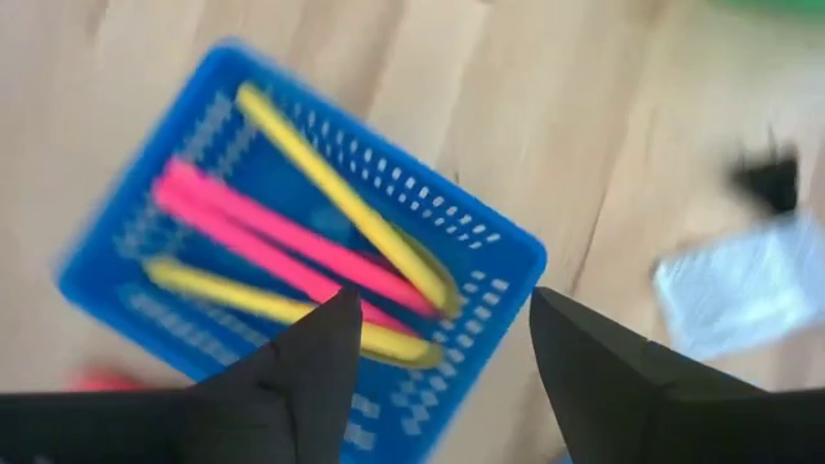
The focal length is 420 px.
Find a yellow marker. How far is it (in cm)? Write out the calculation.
Position in the image: (253, 102)
Endpoints: (239, 89), (448, 305)
Size in the image = sqrt((448 - 239)^2 + (305 - 89)^2) = 301 px
Real size ≈ 12.8 cm
Depth = focal length * real size / size in the image = 420 * 12.8 / 301 = 17.9 cm
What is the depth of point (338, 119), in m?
0.157
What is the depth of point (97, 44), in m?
0.205
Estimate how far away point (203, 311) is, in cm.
18.1
